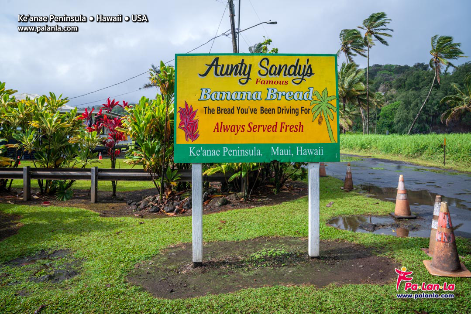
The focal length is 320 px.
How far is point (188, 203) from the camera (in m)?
7.383
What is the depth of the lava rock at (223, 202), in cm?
765.6
